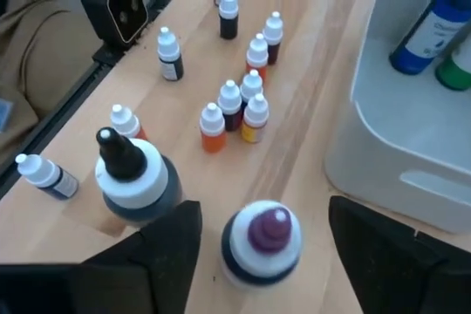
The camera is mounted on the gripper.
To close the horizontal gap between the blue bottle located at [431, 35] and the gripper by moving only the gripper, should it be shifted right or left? right
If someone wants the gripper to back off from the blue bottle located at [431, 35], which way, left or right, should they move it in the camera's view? left
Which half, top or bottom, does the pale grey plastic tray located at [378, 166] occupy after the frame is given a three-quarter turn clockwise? top
